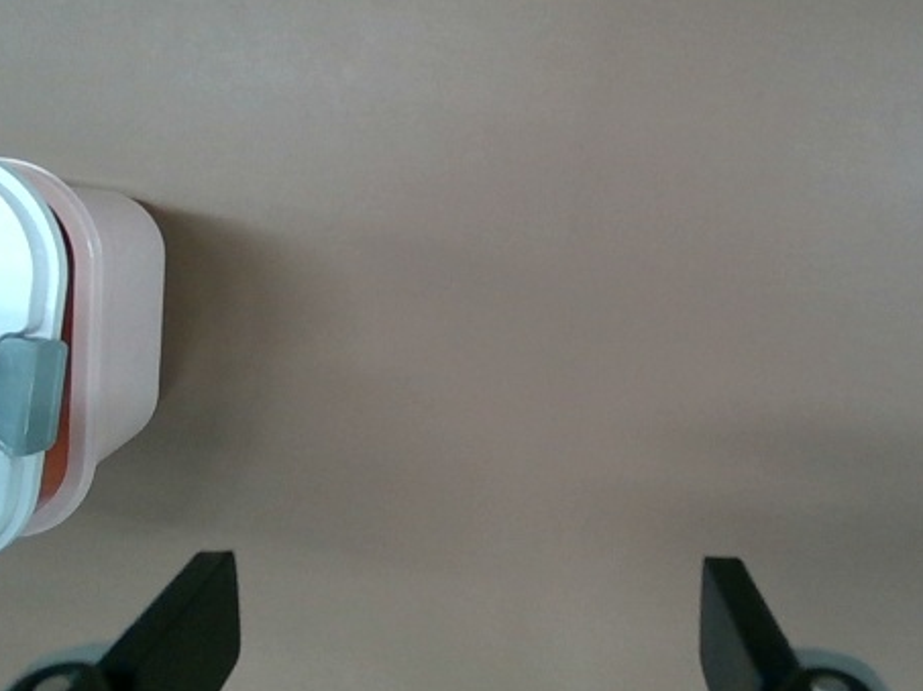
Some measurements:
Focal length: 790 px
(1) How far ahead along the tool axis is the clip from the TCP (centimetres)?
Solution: 28.9 centimetres
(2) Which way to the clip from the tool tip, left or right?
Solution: Left
